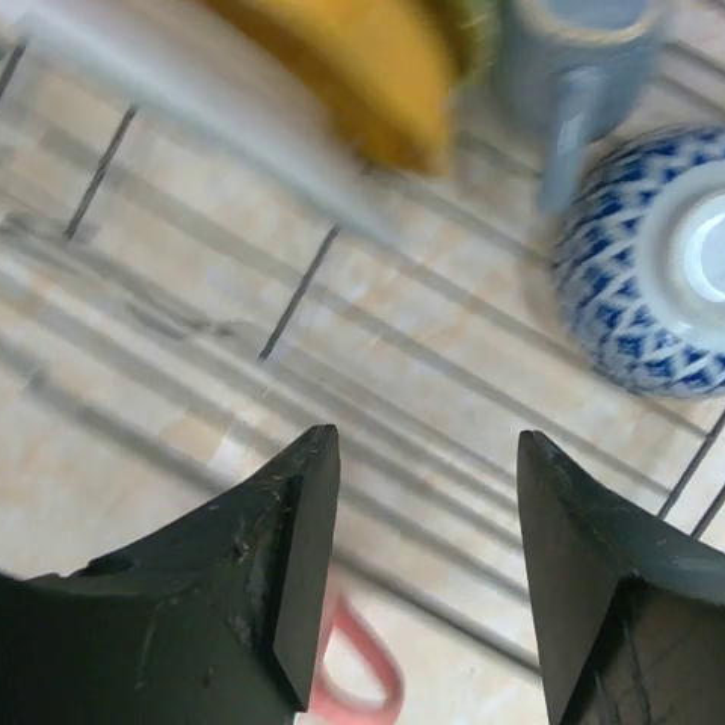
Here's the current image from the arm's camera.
<question>To set a cup down right next to the grey-blue mug near x=579, y=46, which side of the image should it go on, left or right?
(A) right
(B) left</question>
<answer>(A) right</answer>
<question>When adding a border on one side to centre the grey-blue mug near x=579, y=46, which side is left without a border, left or right?
(A) right
(B) left</question>
<answer>(B) left</answer>
